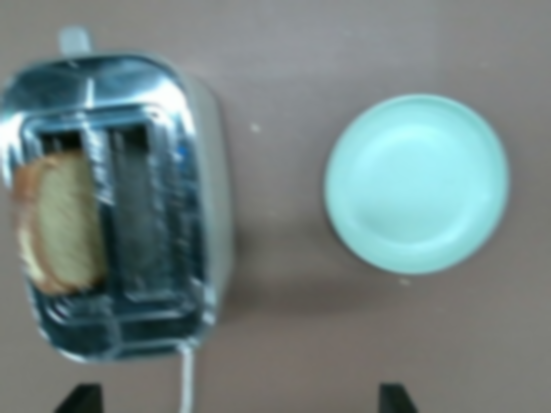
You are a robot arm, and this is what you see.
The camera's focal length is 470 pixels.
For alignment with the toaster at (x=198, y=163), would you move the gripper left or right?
Left.

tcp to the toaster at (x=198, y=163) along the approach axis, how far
21.0 cm.

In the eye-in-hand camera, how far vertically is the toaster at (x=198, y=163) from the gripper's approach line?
Up by 8.5 cm.

